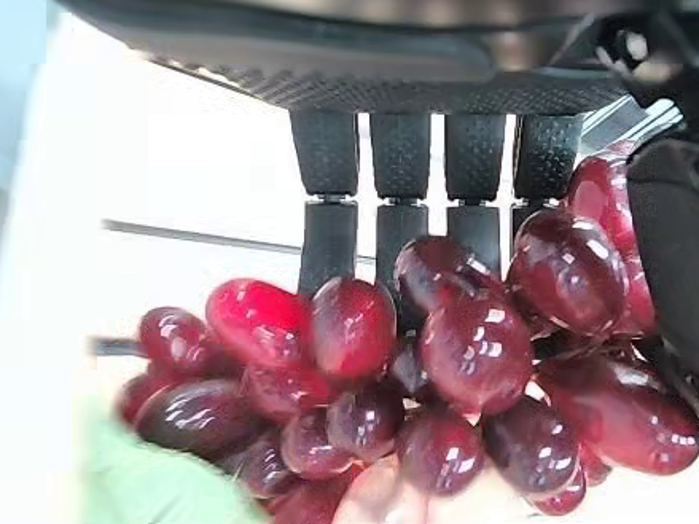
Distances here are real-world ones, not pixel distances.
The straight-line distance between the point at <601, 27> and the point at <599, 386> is 6.8 cm.
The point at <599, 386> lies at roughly 9.0 cm from the camera.
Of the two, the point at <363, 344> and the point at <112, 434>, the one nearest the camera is the point at <363, 344>.
